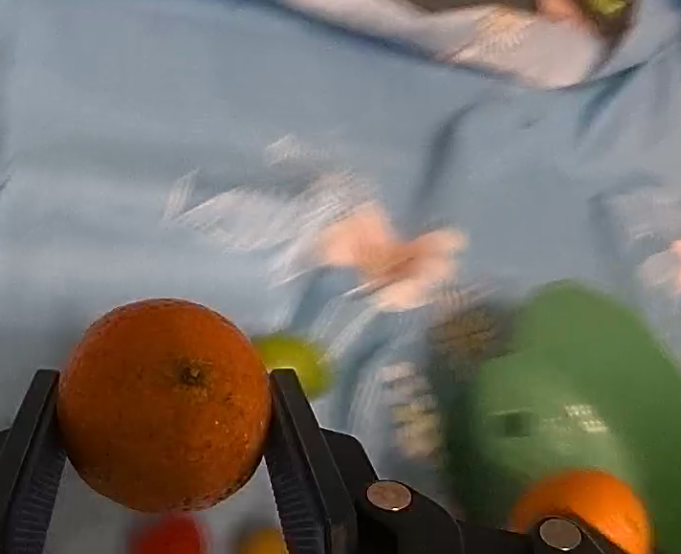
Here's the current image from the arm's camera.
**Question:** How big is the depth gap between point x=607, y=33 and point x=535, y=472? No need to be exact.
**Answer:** approximately 18 inches

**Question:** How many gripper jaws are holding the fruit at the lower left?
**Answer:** Two gripper jaws are holding it.

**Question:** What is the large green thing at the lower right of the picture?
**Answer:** A green bowl or plate

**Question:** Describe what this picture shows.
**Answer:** A black gripper holds an orange above a blue floral cloth, with a green dish holding another orange at the lower right and some blurry colourful objects nearby.

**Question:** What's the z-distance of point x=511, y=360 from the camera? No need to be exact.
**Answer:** approximately 10 inches

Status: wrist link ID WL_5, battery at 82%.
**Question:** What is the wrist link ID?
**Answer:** The wrist link ID is WL_5.

